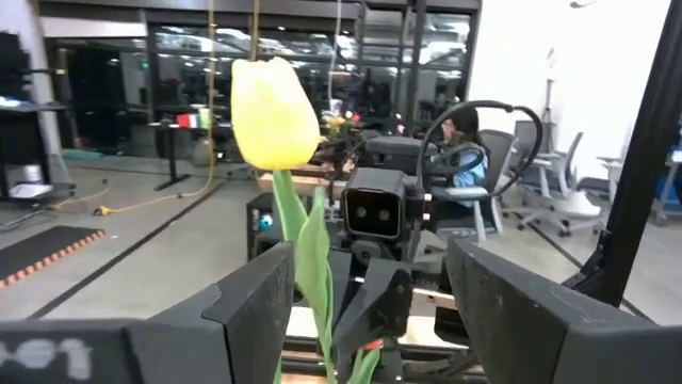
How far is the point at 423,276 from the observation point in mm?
255

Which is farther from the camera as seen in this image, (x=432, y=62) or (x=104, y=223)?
(x=432, y=62)

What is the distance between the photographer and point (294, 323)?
71.8 centimetres

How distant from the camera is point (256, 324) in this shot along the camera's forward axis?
7.2cm

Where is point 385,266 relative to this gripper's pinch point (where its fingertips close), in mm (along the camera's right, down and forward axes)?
(20, 31, 135)

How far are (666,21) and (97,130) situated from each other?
19.606 feet

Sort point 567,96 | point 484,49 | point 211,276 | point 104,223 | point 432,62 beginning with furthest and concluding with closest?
point 432,62, point 484,49, point 567,96, point 104,223, point 211,276

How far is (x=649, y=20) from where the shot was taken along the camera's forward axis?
130.54 inches

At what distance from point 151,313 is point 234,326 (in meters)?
2.335

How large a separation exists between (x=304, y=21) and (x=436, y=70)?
6.442 ft

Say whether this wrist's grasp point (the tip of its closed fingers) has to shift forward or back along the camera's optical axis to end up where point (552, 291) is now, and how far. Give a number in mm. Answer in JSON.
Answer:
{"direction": "back", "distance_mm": 40}

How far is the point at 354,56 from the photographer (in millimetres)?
4657

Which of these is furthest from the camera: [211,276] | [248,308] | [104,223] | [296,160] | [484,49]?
[484,49]

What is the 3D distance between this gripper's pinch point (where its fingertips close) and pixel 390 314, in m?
0.143

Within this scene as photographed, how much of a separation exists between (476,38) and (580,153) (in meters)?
1.899

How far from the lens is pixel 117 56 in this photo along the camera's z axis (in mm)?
4691

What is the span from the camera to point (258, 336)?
0.073m

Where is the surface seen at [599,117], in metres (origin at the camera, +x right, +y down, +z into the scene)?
(2.728, -0.822, 3.633)

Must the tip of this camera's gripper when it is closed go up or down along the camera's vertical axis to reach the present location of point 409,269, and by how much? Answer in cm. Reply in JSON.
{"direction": "down", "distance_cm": 3.2}

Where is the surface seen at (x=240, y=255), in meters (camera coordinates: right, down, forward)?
(-0.818, 0.479, 2.743)

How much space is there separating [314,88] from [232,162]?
154.2 cm

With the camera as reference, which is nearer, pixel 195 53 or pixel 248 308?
pixel 248 308

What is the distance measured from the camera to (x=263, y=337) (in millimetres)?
77

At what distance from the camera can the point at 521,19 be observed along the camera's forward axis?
412.2 centimetres

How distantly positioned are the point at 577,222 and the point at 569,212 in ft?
0.406

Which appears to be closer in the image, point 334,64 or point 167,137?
point 167,137

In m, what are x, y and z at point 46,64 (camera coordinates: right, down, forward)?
(-3.989, -1.754, 4.588)
